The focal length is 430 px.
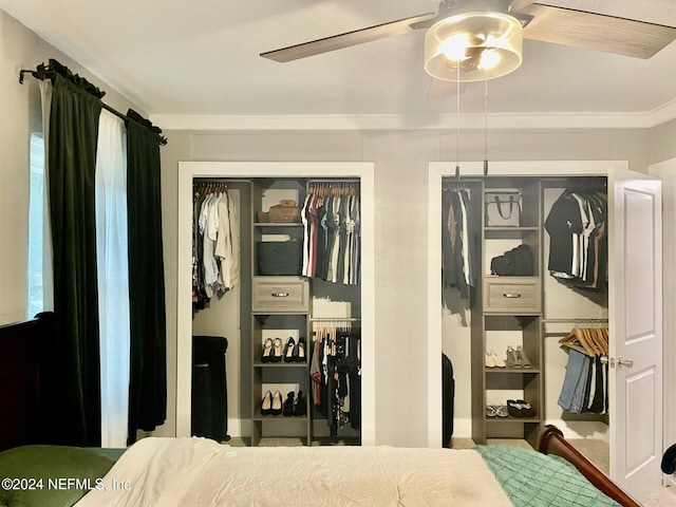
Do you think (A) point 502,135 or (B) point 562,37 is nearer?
(B) point 562,37

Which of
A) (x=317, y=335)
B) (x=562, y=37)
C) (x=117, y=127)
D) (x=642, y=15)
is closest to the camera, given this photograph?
(x=562, y=37)

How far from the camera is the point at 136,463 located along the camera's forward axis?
4.83 ft

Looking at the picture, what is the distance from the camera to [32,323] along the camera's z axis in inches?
63.2

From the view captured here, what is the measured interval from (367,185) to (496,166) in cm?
84

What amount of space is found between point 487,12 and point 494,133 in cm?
188

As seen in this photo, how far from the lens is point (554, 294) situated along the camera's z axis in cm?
356

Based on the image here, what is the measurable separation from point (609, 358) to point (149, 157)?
2.88 metres

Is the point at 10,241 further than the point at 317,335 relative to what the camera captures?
No

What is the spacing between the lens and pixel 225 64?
2.04m

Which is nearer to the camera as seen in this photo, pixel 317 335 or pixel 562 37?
pixel 562 37

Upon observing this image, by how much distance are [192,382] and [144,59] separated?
6.98ft

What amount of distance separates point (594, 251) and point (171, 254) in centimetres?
298

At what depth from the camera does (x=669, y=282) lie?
8.63 ft

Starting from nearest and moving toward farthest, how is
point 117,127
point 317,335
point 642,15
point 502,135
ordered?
point 642,15 → point 117,127 → point 502,135 → point 317,335

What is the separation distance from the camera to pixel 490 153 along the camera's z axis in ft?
9.10

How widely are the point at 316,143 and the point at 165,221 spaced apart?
1118 millimetres

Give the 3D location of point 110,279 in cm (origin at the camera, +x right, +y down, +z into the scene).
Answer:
(-117, 13, 219)

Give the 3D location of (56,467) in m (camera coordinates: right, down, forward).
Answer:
(-0.83, 0.63, 1.25)

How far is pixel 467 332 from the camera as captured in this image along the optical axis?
3590 millimetres

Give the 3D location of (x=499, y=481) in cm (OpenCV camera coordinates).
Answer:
(54, 77, 144)

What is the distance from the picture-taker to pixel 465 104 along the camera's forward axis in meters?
2.54

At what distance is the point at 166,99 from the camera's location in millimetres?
2514
